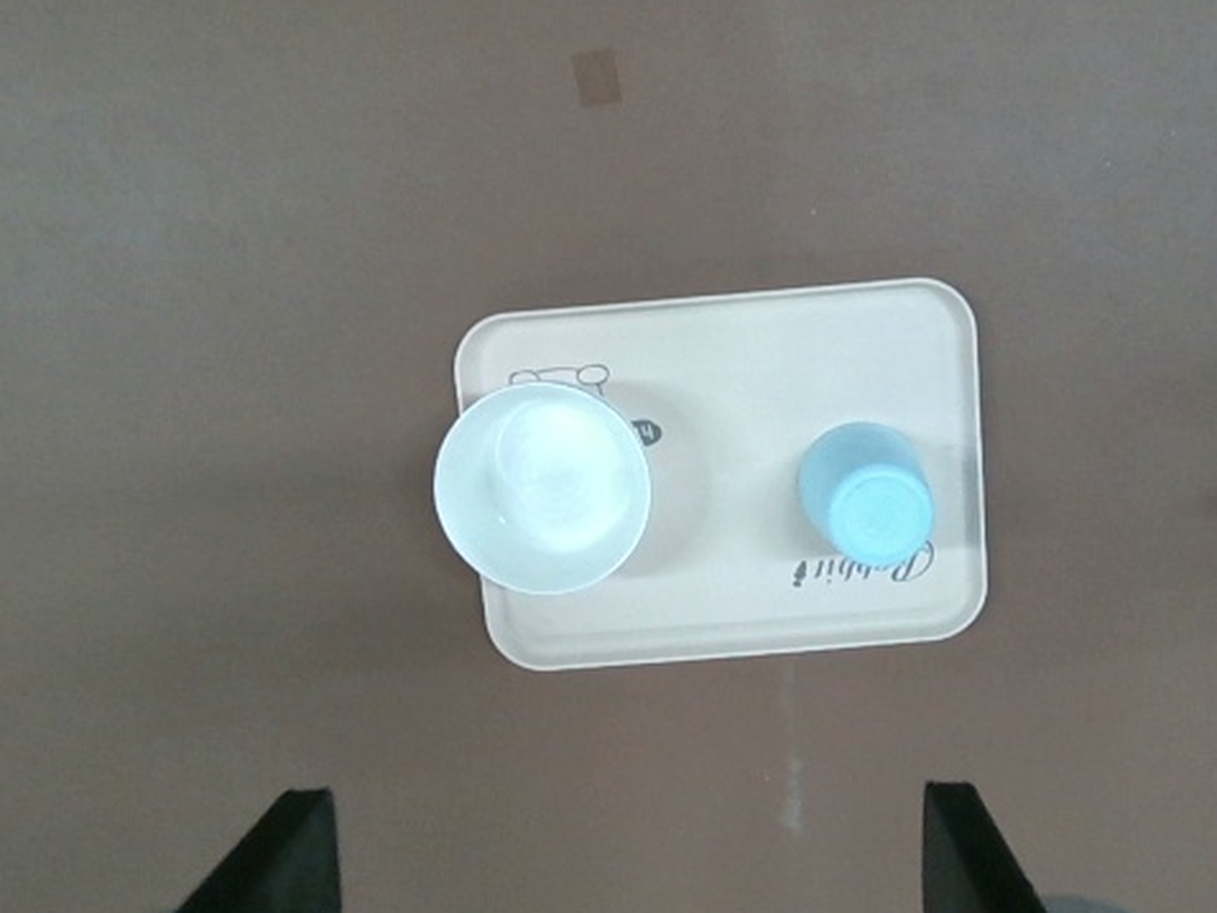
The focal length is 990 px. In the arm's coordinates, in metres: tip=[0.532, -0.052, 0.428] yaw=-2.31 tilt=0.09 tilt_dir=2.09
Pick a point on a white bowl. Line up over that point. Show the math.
White bowl: pixel (544, 470)
Spot straight below the gripper: (700, 405)
Error right in the image ≈ -0.092 m
Error up in the image ≈ -0.035 m
Image right, in the arm's axes = (cos(yaw), sin(yaw)) = (cos(-2.31), sin(-2.31)) = (-0.674, -0.739)
Image up, in the arm's axes = (-sin(yaw), cos(yaw)) = (0.739, -0.674)
Move = error right · image right + error up · image up = -0.092 · (-0.674, -0.739) + (-0.035) · (0.739, -0.674) = (0.036, 0.092) m
New position = tip + move = (0.532, -0.052) + (0.036, 0.092) = (0.568, 0.040) m
Distance to move = √(0.036² + 0.092²) = 0.099 m
Lined up already (within 0.02 m)? 0.099 ≥ 0.02, so no
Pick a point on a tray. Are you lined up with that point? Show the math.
Tray: pixel (725, 381)
Spot straight below the gripper: (700, 405)
Error right in the image ≈ 0.015 m
Error up in the image ≈ 0.013 m
Image right, in the arm's axes = (cos(yaw), sin(yaw)) = (cos(-2.31), sin(-2.31)) = (-0.674, -0.739)
Image up, in the arm's axes = (-sin(yaw), cos(yaw)) = (0.739, -0.674)
Move = error right · image right + error up · image up = 0.015 · (-0.674, -0.739) + 0.013 · (0.739, -0.674) = (-0.001, -0.020) m
New position = tip + move = (0.532, -0.052) + (-0.001, -0.020) = (0.531, -0.072) m
Distance to move = √((-0.001)² + (-0.020)²) = 0.02002 m
Lined up (within 0.02 m)? 0.02002 ≥ 0.02, so no
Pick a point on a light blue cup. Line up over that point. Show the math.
Light blue cup: pixel (861, 483)
Spot straight below the gripper: (700, 405)
Error right in the image ≈ 0.083 m
Error up in the image ≈ -0.029 m
Image right, in the arm's axes = (cos(yaw), sin(yaw)) = (cos(-2.31), sin(-2.31)) = (-0.674, -0.739)
Image up, in the arm's axes = (-sin(yaw), cos(yaw)) = (0.739, -0.674)
Move = error right · image right + error up · image up = 0.083 · (-0.674, -0.739) + (-0.029) · (0.739, -0.674) = (-0.077, -0.042) m
New position = tip + move = (0.532, -0.052) + (-0.077, -0.042) = (0.455, -0.094) m
Distance to move = √((-0.077)² + (-0.042)²) = 0.088 m
Lined up already (within 0.02 m)? 0.088 ≥ 0.02, so no
